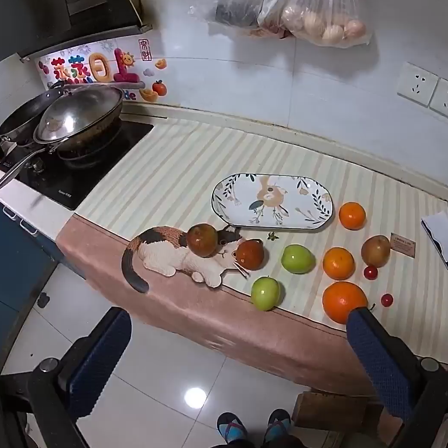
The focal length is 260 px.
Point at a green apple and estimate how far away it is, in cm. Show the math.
Position in the image: (298, 261)
Opposite edges: (293, 273), (303, 245)
Apparent span = sqrt((303 - 293)**2 + (273 - 245)**2) = 30 px
Physical span ~ 5.5 cm
Depth = focal length * physical span / apparent span = 260 * 5.5 / 30 = 47.7 cm
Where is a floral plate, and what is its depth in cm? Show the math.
Position in the image: (246, 198)
Opposite edges: (211, 197), (332, 205)
Apparent span = sqrt((332 - 211)**2 + (205 - 197)**2) = 121 px
Physical span ~ 27.8 cm
Depth = focal length * physical span / apparent span = 260 * 27.8 / 121 = 59.7 cm
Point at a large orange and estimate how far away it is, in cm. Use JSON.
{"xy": [341, 297], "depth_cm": 41.4}
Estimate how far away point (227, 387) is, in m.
1.031
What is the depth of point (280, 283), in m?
0.497
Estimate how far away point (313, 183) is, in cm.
61.0
